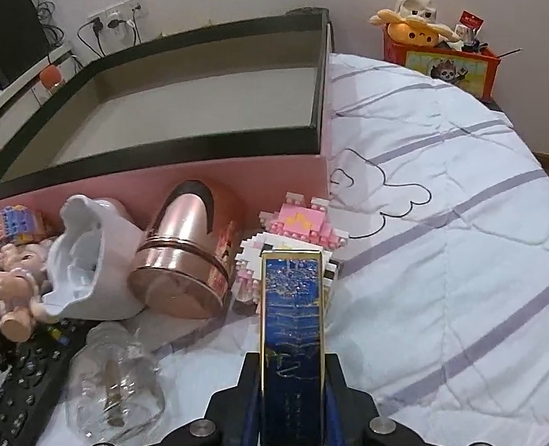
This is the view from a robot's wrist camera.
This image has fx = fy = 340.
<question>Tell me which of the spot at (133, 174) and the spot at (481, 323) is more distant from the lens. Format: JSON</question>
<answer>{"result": "spot at (133, 174)"}</answer>
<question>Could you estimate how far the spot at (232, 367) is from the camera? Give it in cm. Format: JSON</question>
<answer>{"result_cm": 13.1}</answer>
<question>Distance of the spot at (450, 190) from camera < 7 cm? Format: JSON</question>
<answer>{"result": false}</answer>
